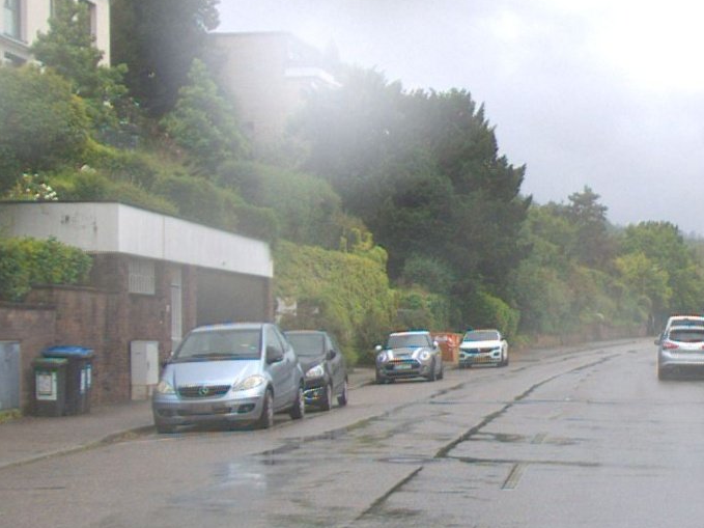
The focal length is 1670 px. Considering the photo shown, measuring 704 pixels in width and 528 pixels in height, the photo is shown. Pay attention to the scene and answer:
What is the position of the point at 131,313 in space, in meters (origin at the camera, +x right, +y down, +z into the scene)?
(-4.32, 0.96, 34.15)

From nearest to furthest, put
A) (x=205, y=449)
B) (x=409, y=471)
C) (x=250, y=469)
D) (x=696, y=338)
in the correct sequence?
(x=409, y=471)
(x=205, y=449)
(x=250, y=469)
(x=696, y=338)

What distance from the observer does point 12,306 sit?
90.4 ft

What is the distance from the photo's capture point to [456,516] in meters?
13.4

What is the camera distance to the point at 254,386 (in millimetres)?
26172

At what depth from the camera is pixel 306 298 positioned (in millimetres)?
59350

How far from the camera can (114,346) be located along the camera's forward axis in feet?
109

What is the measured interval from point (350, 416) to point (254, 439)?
9.69ft

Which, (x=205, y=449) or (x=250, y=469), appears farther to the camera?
(x=250, y=469)

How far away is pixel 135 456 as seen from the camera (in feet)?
68.7

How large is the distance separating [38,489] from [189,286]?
72.2 ft

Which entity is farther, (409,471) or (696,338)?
(696,338)

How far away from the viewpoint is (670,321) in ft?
174

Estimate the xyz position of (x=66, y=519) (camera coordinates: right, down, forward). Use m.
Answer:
(-2.26, 1.96, 13.84)

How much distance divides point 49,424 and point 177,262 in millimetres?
11739

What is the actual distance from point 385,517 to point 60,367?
1557 centimetres

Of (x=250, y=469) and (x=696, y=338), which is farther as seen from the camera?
(x=696, y=338)

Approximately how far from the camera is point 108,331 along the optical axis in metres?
32.8

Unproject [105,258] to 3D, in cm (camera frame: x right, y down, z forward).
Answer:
(-476, -8, 3378)

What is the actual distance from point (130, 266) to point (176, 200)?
7.42 metres

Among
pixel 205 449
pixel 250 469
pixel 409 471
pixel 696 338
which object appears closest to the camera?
pixel 409 471

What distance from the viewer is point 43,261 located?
100 feet

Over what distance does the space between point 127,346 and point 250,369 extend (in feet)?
26.8
